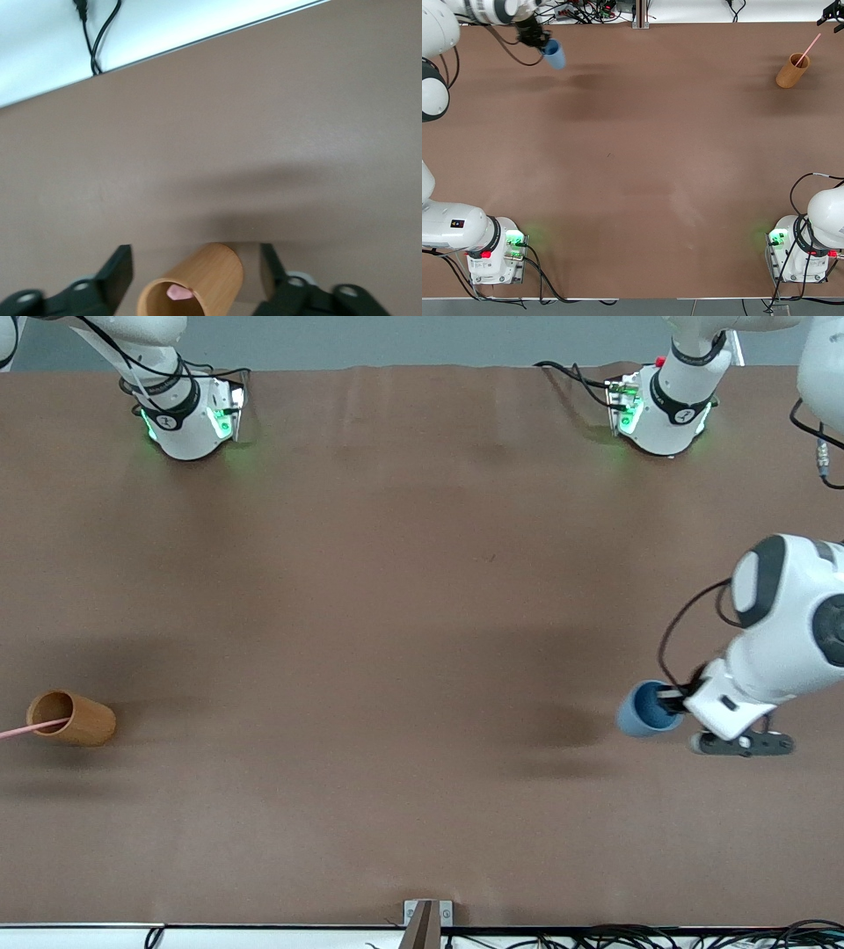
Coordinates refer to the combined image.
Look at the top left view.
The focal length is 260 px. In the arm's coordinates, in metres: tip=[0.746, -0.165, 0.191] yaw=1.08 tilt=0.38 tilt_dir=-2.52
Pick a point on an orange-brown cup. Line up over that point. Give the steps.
Orange-brown cup: pixel (197, 283)
Going straight down, the gripper lands at: (252, 209)
Offset right in the picture ≈ -0.033 m
Offset up in the picture ≈ -0.059 m
Picture right, in the arm's axes = (cos(yaw), sin(yaw)) = (cos(1.08), sin(1.08)) = (0.471, 0.882)
Picture up, in the arm's axes = (-sin(yaw), cos(yaw)) = (-0.882, 0.471)
Move = offset right × picture right + offset up × picture up = -0.033 × (0.471, 0.882) + (-0.059) × (-0.882, 0.471) = (0.036, -0.057) m
Target = tip + move = (0.746, -0.165) + (0.036, -0.057) = (0.782, -0.222) m
Length of the move = √(0.036² + (-0.057)²) = 0.067 m
Lined up before the move (within 0.02 m)? 0.067 ≥ 0.02, so no
